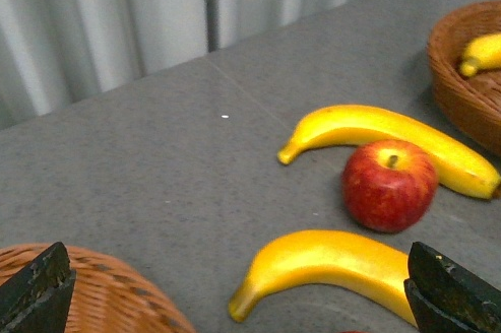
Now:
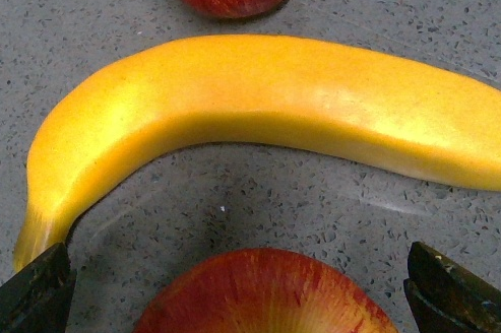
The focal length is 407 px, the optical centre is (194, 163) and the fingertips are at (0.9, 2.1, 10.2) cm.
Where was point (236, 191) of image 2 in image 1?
[349, 318]
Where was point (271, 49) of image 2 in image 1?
[393, 255]
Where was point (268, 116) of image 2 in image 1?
[383, 286]
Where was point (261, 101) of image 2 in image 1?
[382, 277]
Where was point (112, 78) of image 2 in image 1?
[311, 237]
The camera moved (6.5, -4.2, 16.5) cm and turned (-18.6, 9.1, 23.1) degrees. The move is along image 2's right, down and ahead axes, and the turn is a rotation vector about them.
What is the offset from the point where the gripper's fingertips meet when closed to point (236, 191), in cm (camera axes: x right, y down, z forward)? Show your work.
Same point in image 1: (349, 318)
Lens distortion: small
Without the rotation = (349, 318) rotated by (18.6, -9.1, -23.1) degrees = (293, 125)
Disparity in y = 125 - 191 = -66 px
Pixels from centre = 125 - 163 = -38 px
Depth = (focal length × move down - pixels from centre × move ahead) / disparity = (407 × (-4.2) - (-38) × 16.5) / (-66) = (-1709.4 - (-627)) / (-66) = -1082.4 / (-66) = 16.4 cm
Right of the camera = (x - centre x) × depth / focal length = (236 - 194) × 16.4 / 407 = 1.7 cm
Down from the camera = (y - centre y) × depth / focal length = (191 - 163) × 16.4 / 407 = 1.1 cm
Offset = (right, down, depth) - fingertips = (1.7, 1.1, 16.4) - (0.9, 2.1, 10.2) = (0.8, -1.0, 6.2) cm
Between the fingers? no
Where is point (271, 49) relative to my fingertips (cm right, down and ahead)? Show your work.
Same point in image 1: (393, 255)
Lens distortion: too large to triangulate
Estimated depth ≈ 14.2 cm
Right of the camera = (x - centre x) × depth / focal length = (271 - 194) × 14.2 / 407 = 2.7 cm
Down from the camera = (y - centre y) × depth / focal length = (49 - 163) × 14.2 / 407 = -4.0 cm
Offset = (right, down, depth) - fingertips = (2.7, -4.0, 14.2) - (0.9, 2.1, 10.2) = (1.8, -6.1, 4.0) cm
Between the fingers? no
